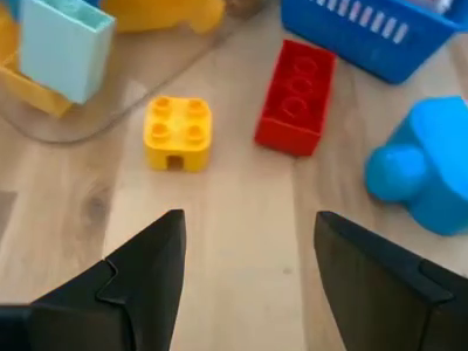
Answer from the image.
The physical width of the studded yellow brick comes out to 32 millimeters.
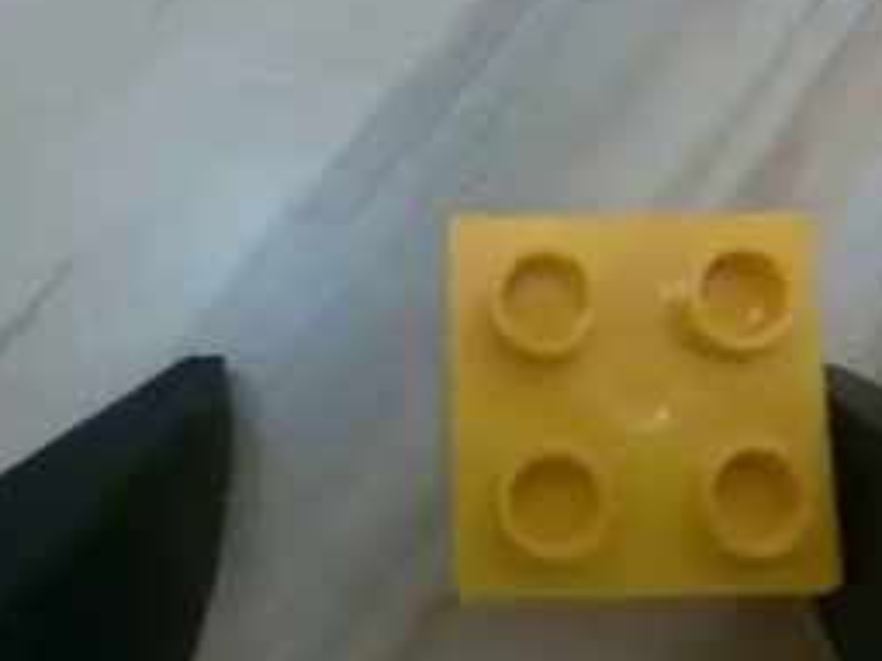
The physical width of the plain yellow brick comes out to 31 millimeters.
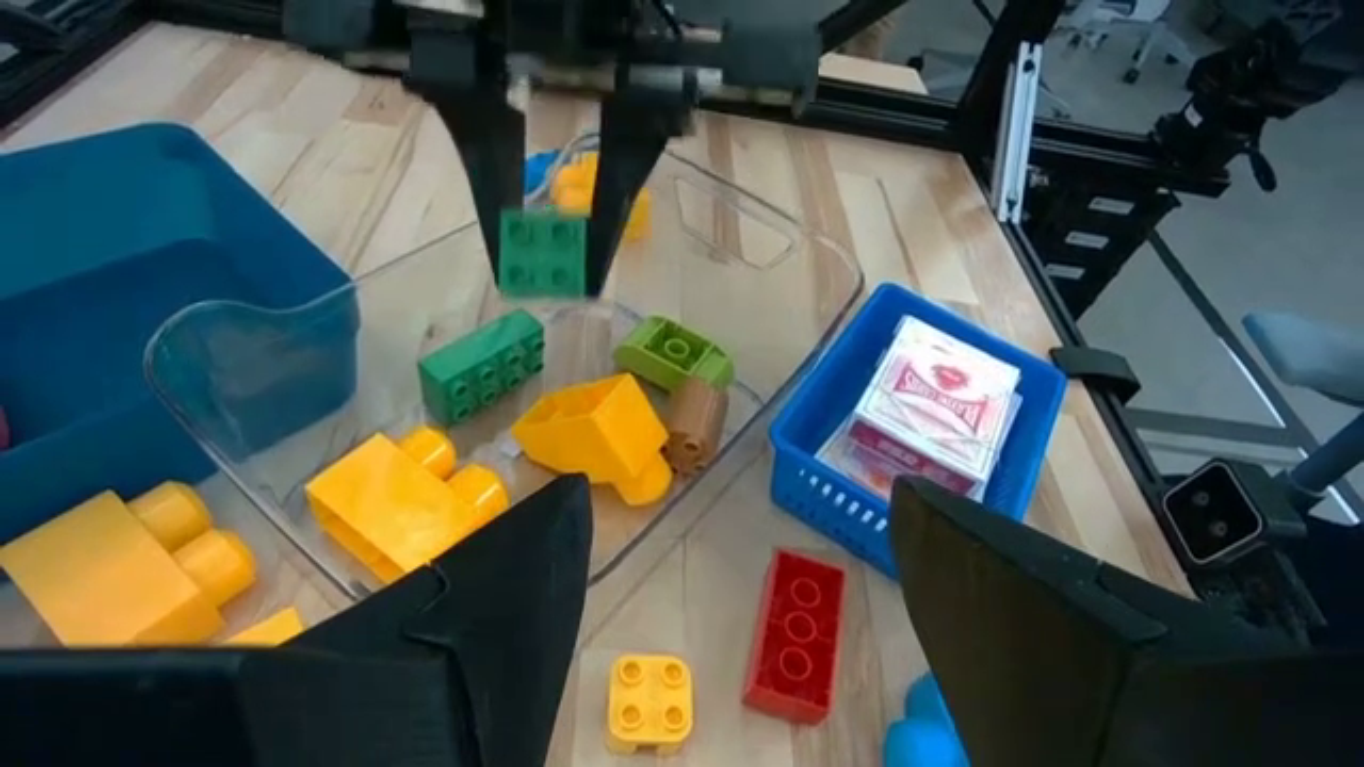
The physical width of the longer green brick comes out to 38 millimeters.
